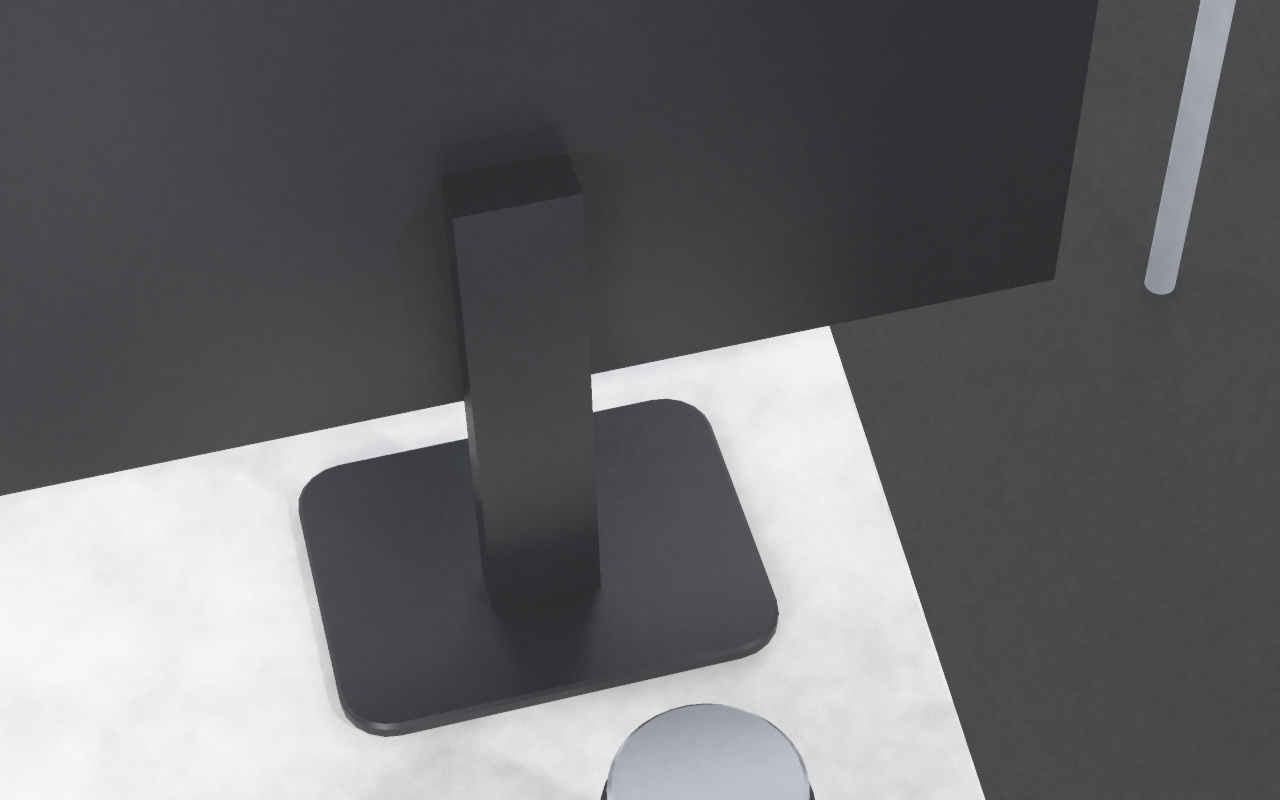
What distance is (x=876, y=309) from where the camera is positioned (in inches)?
45.23

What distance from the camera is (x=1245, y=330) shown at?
221.5 cm

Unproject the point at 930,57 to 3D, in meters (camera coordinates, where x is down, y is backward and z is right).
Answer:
(-0.146, -1.038, 0.124)

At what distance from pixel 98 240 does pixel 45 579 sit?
11.63 inches

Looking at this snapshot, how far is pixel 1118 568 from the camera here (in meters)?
2.037

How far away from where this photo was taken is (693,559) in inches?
48.00

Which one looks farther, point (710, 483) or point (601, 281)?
point (710, 483)

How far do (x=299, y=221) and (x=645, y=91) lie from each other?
15.4cm

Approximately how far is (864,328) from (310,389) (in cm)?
119.1

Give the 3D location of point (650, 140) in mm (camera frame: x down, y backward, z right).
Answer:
(-110, -1031, 4)

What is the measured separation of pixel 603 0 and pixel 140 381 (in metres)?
0.268

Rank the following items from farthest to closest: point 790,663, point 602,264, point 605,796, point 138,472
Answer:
1. point 138,472
2. point 790,663
3. point 602,264
4. point 605,796

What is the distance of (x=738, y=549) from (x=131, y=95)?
0.421 meters

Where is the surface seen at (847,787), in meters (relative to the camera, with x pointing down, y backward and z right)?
(0.182, -1.141, 0.097)

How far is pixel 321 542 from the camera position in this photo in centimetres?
123.0

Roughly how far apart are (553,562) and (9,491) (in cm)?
26.2

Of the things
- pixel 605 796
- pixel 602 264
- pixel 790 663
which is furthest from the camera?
pixel 790 663

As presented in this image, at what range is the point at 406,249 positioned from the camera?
1.041m

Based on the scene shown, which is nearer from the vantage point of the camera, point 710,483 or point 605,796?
point 605,796

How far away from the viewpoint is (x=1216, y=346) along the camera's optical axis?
2.203 m

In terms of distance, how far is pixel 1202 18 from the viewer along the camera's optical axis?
201.1cm

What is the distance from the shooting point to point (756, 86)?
1024 millimetres
